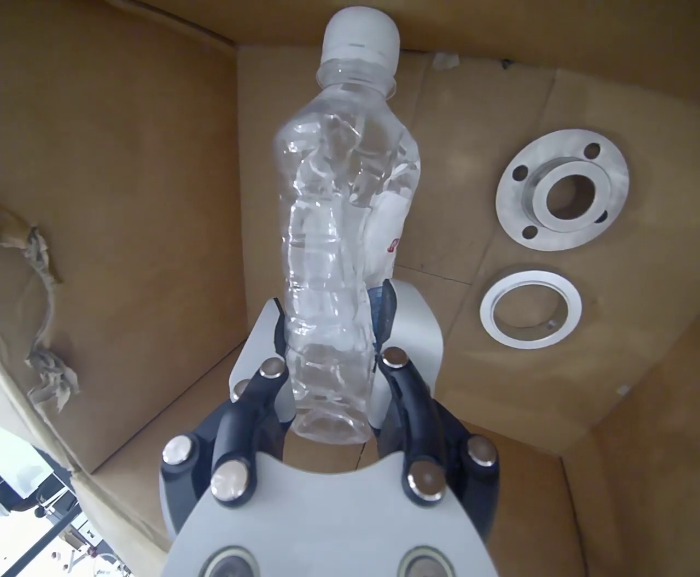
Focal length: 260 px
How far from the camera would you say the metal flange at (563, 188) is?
Around 122 millimetres.
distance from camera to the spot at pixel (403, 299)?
Around 99 millimetres.
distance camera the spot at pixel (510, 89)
Around 113 millimetres.
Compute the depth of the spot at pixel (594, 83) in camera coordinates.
Around 99 millimetres.
